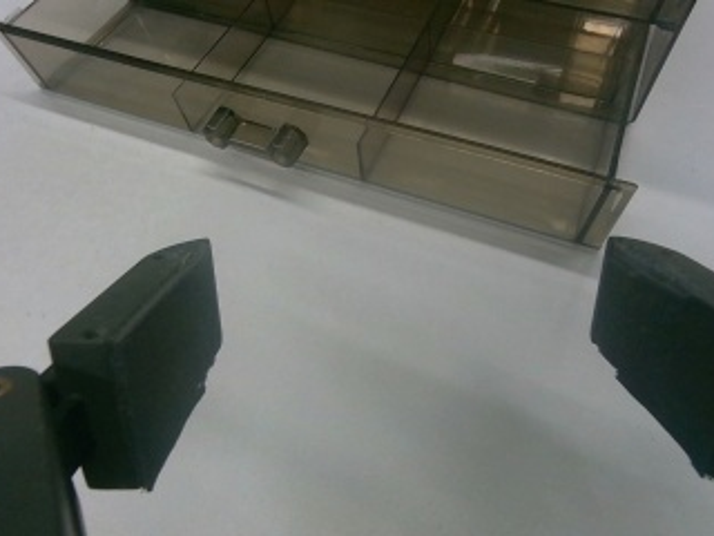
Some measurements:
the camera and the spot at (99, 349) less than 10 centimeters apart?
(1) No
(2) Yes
(2) Yes
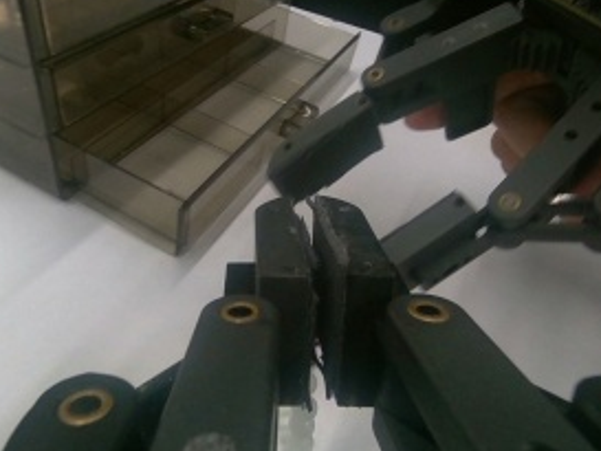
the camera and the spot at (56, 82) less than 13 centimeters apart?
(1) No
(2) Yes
(1) No
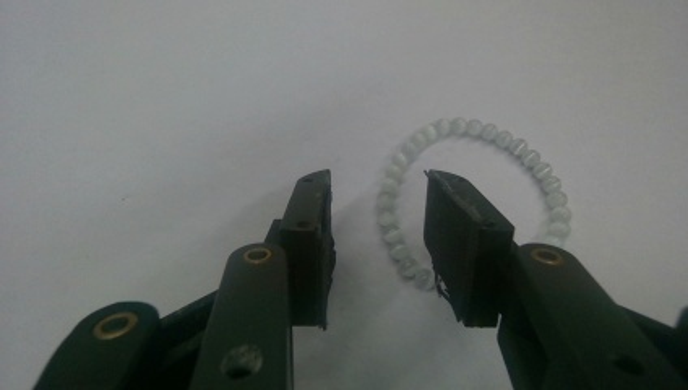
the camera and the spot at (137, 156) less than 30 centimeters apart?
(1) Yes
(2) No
(1) Yes
